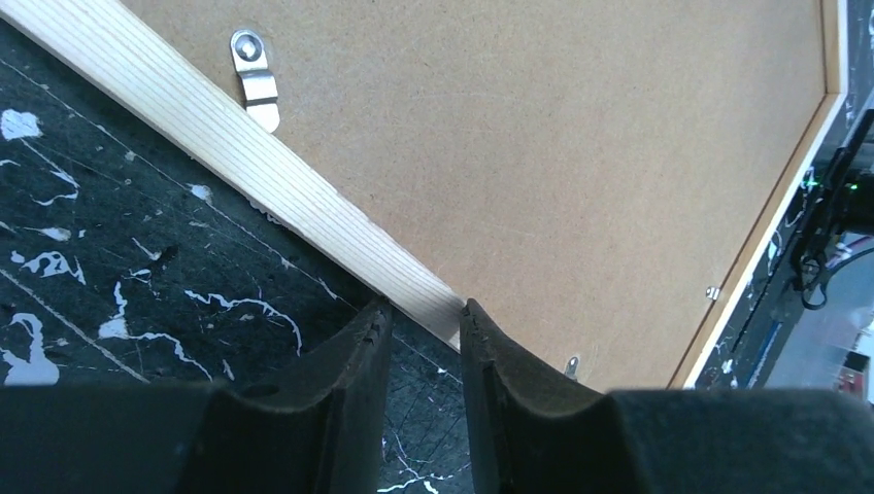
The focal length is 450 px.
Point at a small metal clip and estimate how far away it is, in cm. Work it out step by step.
Pixel: (246, 45)
Opposite edges: (243, 29), (270, 132)
Apparent span = sqrt((270 - 243)**2 + (132 - 29)**2) = 106 px
Physical span ~ 2.4 cm
Depth = focal length * physical span / apparent span = 450 * 2.4 / 106 = 10.2 cm
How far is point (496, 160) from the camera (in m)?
0.157
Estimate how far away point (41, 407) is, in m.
0.032
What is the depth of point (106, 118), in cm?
9.8
